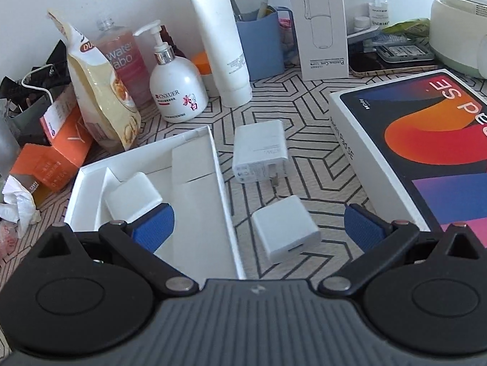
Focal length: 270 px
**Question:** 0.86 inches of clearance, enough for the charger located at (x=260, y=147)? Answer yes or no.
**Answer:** No

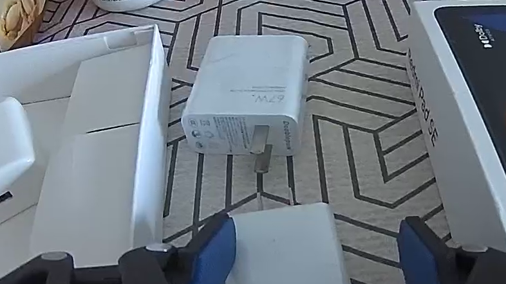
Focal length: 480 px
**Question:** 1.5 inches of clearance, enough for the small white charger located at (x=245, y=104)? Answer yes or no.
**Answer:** No

